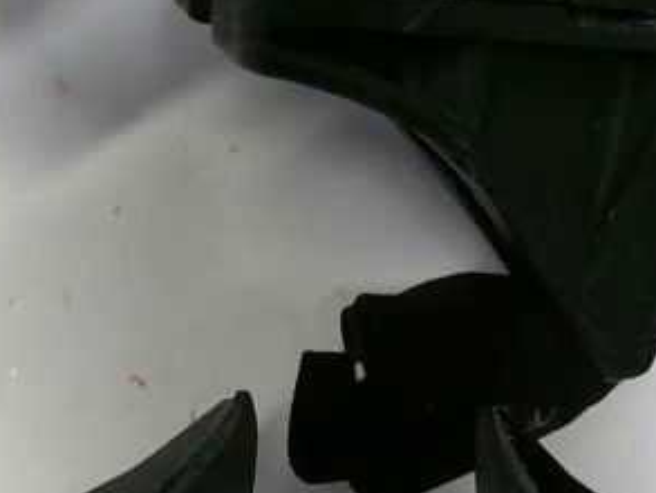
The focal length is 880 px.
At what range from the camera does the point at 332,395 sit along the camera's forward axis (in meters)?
0.19

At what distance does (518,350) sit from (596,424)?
3.6 cm

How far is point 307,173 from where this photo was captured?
0.674 feet

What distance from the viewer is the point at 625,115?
0.504 ft

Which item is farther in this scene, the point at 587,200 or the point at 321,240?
the point at 321,240

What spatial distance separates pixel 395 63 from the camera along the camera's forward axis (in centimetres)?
13.3

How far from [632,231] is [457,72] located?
0.06 m

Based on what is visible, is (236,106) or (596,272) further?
(236,106)

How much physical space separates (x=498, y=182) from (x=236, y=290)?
0.07 m

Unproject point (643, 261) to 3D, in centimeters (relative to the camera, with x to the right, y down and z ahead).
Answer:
(6.3, 0.3, 17.2)

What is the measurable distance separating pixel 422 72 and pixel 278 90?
0.08 meters

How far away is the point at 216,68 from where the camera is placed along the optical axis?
8.13 inches

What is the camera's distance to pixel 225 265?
0.19m

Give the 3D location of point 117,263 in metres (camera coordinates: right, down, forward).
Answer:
(-0.044, 0.004, 0.188)

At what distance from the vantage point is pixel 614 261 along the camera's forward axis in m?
0.17

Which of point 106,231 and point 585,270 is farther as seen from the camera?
point 106,231

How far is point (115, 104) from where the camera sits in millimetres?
198

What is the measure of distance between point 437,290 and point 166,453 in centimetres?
9.4

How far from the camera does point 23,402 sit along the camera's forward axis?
0.17m

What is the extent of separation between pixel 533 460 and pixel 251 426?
53 millimetres

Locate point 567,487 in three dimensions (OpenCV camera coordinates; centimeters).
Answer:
(2.8, 2.9, 10.0)
